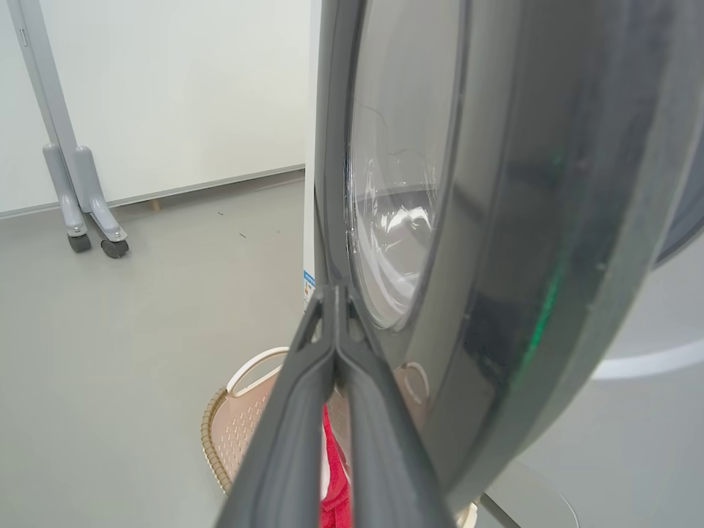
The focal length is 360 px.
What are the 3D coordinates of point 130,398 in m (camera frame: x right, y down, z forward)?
(-0.312, 0.191, 0.481)

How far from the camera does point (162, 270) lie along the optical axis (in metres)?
0.74

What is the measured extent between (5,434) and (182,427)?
0.721 feet

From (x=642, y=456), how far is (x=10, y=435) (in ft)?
2.18

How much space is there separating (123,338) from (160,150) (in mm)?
533

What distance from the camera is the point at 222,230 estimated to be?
897 millimetres

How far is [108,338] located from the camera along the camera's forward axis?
1.855 feet

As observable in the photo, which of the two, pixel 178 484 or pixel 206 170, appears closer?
pixel 178 484

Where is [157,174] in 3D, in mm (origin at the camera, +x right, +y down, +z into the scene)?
(-512, -235, 904)

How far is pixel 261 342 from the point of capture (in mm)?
609

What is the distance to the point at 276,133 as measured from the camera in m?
1.04

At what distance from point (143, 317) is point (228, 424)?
0.31 meters

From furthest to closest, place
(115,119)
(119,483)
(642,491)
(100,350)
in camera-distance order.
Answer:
(115,119) > (100,350) > (119,483) > (642,491)

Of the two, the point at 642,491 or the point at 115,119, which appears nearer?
the point at 642,491

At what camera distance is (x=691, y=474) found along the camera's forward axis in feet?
0.83

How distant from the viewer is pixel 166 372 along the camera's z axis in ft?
1.73

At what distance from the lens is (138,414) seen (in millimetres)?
465

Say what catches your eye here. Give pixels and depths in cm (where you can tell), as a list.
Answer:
- door [512,257]
- machine [696,411]
- basket [233,433]: 42.6 cm
- wheeled grey stand [79,199]
